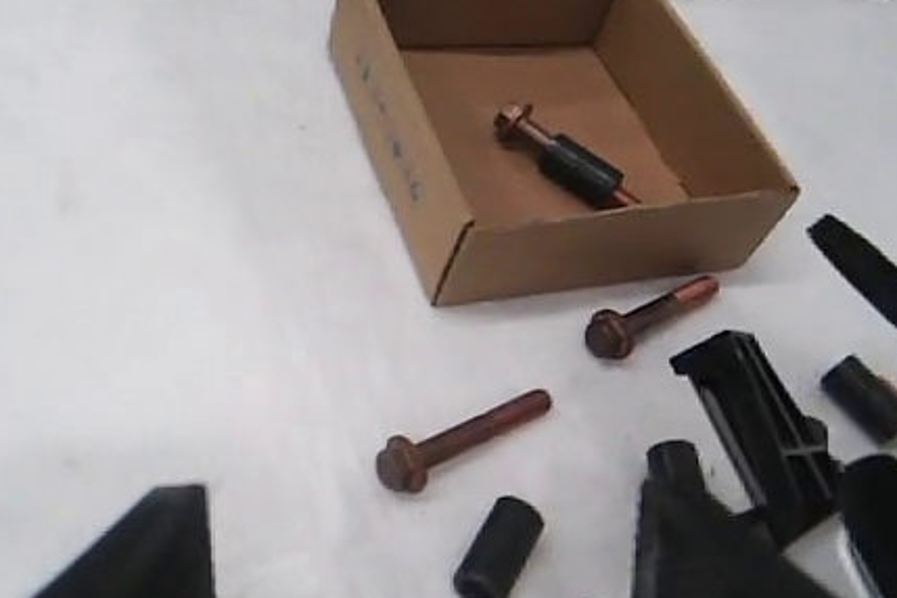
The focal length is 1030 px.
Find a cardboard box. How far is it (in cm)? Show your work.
Position in the image: (599, 249)
Endpoints: (362, 138), (731, 89)
Size in pixels = sqrt((731 - 362)**2 + (138 - 89)**2) = 372 px
Physical size ~ 16.0 cm
Distance from the camera = focal length * physical size / size in pixels = 1030 * 16.0 / 372 = 44.3 cm
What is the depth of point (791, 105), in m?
0.547
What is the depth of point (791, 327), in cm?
44.0
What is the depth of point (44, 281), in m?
0.366
